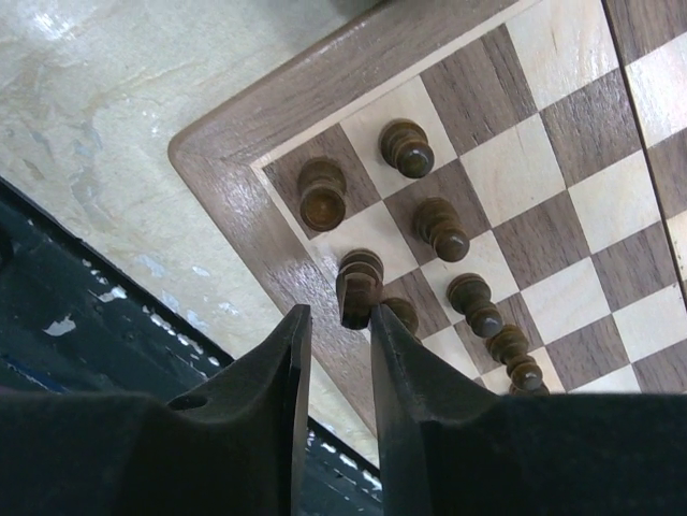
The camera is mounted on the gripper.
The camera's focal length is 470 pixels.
**Given 95 millimeters, is the spot at [259, 145] nearer the camera than that?**
No

**Which one is closer to the lens, the spot at [532, 46] or the spot at [369, 261], in this image? Tell me briefly.**
I'd say the spot at [532, 46].

**How far does the spot at [123, 113] lie from the point of view of this shot (millimetres)? Roughly is fine. Tell me briefly.**
Close to 171 millimeters.

**Please tell me the depth of the spot at [446, 63] as seen from the camera. Give it in millimetres. Roughly is fine. Tell me briefly.**
Approximately 147 millimeters.

**At what distance from the camera does the spot at [239, 116] appear (millimetres)? Roughly is fine. Tell me briefly.**
The camera is 150 millimeters from the spot at [239, 116].

**Give me the depth of the spot at [508, 177]. Give it in millimetres. Roughly is fine. Tell me briefly.**
Approximately 164 millimeters.

**The spot at [259, 145] is how far from the spot at [369, 261] (millimetres)? Roughly is fine. Tell me briefly.**
Close to 56 millimeters.

